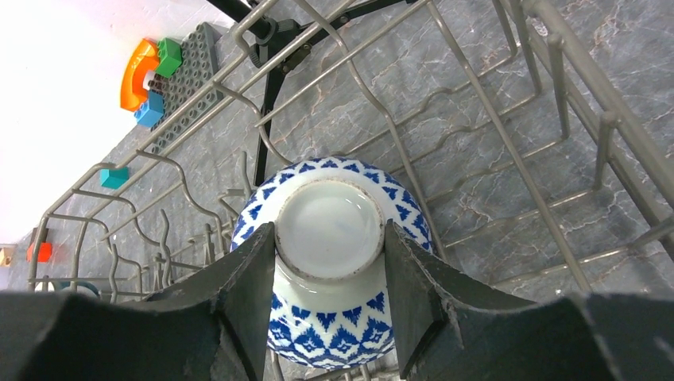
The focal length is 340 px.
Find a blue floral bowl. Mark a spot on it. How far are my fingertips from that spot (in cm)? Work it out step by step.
Where the fingertips would meet: at (331, 230), depth ≈ 15.0 cm
Blue floral bowl: at (331, 332), depth ≈ 14.4 cm
Ahead = object depth − fingertip depth = 14.4 − 15.0 = -0.6 cm
Right of the fingertips ≈ 0.0 cm
Down from the fingertips ≈ 4.3 cm
Total distance = √(ahead² + right² + down²) = √((-0.6)² + 0.0² + 4.3²) = 4.3 cm
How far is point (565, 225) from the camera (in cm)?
16.8
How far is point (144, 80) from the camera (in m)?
0.419
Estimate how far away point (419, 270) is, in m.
0.092
